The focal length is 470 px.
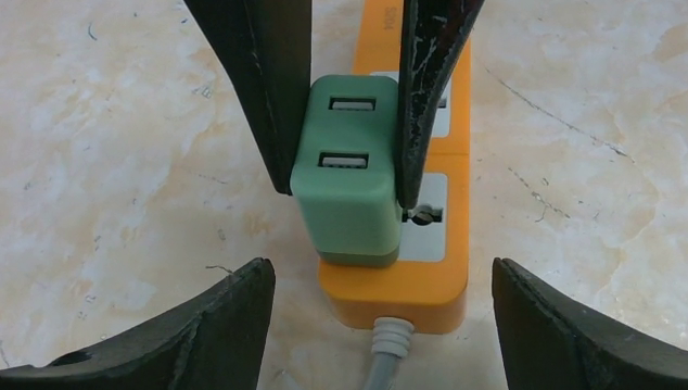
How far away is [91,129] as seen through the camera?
252 millimetres

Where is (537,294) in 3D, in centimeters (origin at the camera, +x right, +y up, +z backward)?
(4.7, -2.4, -10.9)

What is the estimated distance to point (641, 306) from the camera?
0.512 feet

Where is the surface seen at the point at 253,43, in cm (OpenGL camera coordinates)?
(-1.7, 2.9, -9.3)

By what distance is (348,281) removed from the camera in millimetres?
146

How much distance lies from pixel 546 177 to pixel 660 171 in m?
0.046

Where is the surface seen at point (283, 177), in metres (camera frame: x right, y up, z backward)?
(-0.015, 0.004, -0.121)

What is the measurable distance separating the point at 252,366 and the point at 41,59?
0.838ft

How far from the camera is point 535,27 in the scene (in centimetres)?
23.4

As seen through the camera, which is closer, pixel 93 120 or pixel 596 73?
pixel 596 73

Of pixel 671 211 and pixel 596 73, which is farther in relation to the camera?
pixel 596 73

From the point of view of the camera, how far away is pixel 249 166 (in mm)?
221

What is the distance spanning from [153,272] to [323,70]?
0.126 m

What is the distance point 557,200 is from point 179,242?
0.159 m

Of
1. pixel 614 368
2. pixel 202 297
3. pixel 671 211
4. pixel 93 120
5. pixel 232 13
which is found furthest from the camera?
pixel 93 120

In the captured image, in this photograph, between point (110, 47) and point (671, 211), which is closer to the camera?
point (671, 211)

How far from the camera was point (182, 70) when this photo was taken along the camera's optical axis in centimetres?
26.3

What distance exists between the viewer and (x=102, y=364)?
7.2 centimetres

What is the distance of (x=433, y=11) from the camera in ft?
0.270

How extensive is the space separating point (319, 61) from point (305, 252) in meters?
0.109

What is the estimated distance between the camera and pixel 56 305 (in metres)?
0.201

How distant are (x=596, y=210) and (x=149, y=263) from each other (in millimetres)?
185

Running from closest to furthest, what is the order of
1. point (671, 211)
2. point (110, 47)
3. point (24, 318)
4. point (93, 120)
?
point (671, 211), point (24, 318), point (93, 120), point (110, 47)
